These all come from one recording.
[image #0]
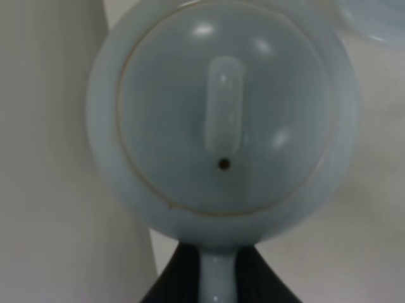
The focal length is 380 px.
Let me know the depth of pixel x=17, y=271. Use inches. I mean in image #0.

10.6 inches

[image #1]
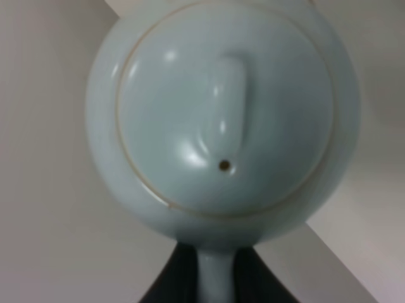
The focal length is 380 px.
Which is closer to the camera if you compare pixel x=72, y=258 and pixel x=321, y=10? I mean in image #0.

pixel x=321, y=10

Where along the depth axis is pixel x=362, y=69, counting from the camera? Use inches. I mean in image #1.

6.6 inches

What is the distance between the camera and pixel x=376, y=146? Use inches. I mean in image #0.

7.7 inches

